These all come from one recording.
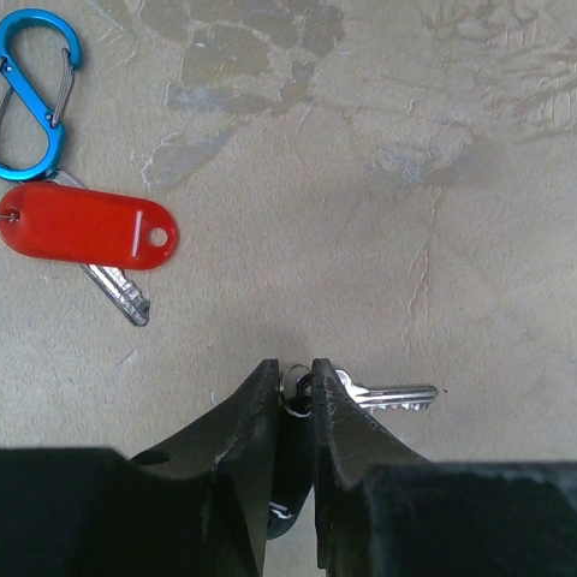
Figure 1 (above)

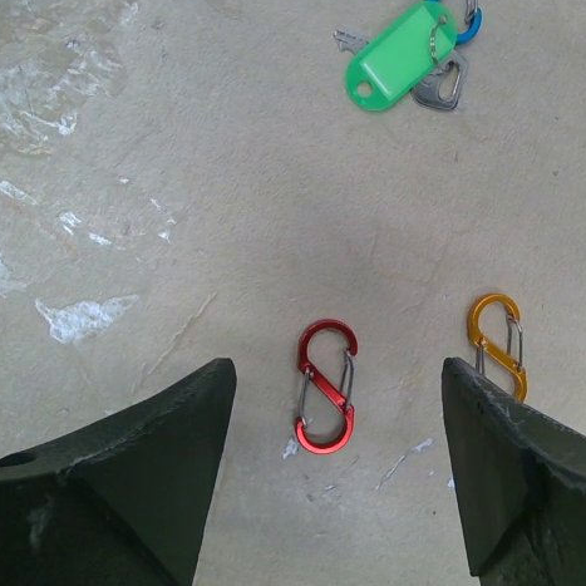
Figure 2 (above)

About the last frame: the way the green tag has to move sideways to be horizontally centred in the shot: left.
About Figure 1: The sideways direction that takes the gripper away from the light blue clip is right.
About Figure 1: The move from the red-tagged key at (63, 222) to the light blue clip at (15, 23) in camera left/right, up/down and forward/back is 1 inch to the left, 2 inches up and 0 inches back.
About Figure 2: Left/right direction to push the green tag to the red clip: left.
